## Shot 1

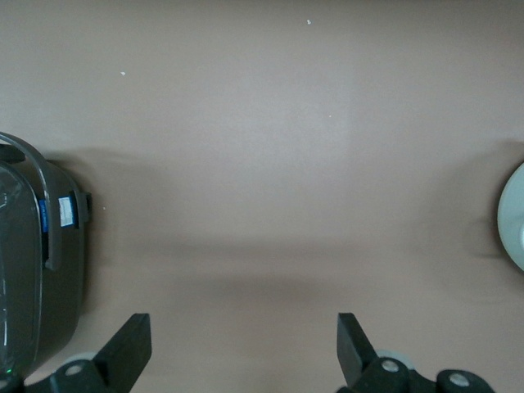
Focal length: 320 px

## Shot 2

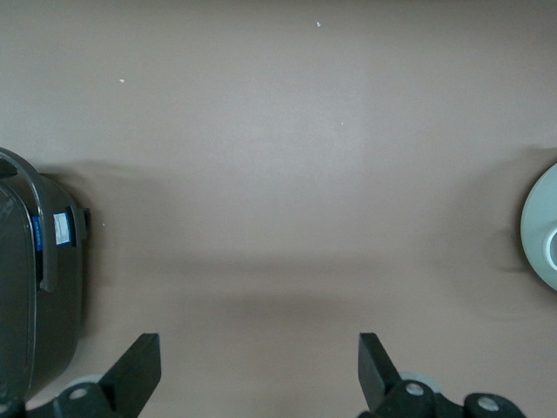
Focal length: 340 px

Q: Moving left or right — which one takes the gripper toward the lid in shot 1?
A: Left
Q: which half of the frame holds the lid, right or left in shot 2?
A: Left
